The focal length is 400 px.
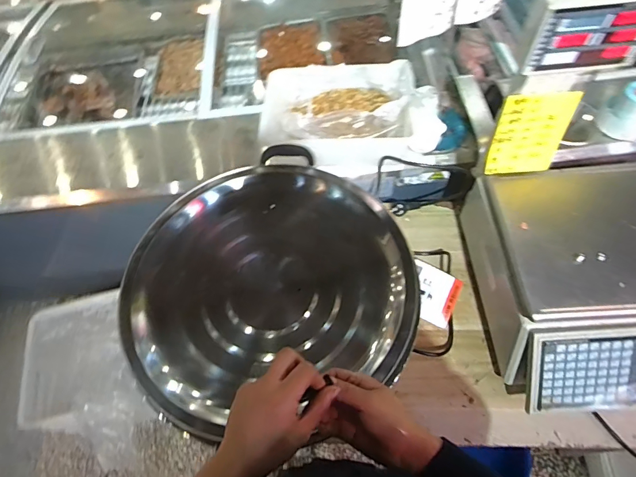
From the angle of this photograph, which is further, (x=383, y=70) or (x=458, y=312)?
(x=383, y=70)

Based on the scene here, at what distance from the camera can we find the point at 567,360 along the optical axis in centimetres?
61.8

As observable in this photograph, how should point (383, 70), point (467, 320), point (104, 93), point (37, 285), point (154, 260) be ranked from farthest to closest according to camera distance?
point (37, 285) → point (104, 93) → point (383, 70) → point (467, 320) → point (154, 260)

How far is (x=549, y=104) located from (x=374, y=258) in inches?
14.04

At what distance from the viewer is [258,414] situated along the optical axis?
0.364 metres

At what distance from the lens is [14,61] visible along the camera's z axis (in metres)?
1.169

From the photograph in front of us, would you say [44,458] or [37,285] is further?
[37,285]

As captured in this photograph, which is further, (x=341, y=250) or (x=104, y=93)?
(x=104, y=93)

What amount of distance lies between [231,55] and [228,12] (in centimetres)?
14.7

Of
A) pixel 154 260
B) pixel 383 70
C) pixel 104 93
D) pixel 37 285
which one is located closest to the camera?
pixel 154 260

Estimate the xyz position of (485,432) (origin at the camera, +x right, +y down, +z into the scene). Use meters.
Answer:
(0.289, 0.335, 0.694)

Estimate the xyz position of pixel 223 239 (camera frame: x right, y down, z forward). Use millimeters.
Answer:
(-156, 1, 666)

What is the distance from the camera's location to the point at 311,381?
15.07 inches

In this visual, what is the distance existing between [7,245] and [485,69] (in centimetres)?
167.2

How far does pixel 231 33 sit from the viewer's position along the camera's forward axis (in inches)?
60.66

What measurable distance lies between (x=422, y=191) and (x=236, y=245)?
1.698ft

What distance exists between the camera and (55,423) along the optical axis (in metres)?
1.235

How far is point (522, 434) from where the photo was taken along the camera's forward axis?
69.8 centimetres

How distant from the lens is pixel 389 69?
892 millimetres

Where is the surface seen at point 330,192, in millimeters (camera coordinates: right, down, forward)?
(17, -64, 560)

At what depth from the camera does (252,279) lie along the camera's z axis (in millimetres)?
650

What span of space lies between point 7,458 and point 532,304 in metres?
1.758

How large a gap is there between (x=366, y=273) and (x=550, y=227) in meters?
0.315
